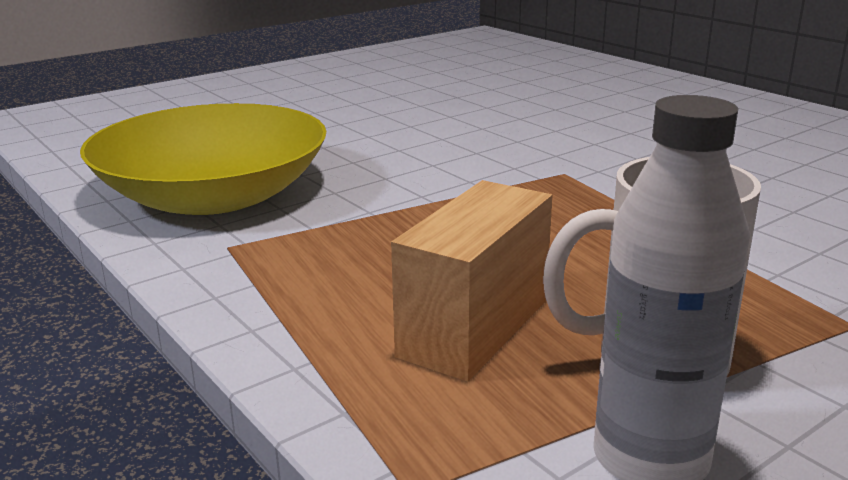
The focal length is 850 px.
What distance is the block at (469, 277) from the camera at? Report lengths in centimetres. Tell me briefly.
41 centimeters.
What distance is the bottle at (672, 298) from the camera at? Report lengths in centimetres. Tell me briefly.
33 centimeters.
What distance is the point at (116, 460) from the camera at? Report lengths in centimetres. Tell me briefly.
162 centimeters.
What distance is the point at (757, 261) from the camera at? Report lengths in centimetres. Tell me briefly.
56 centimeters.
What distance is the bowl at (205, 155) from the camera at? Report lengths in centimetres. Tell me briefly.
73 centimeters.
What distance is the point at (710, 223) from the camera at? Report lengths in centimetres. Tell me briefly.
32 centimeters.
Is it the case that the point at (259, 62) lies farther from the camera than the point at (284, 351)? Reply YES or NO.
YES.
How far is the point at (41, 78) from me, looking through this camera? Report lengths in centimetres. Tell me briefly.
419 centimeters, roughly.
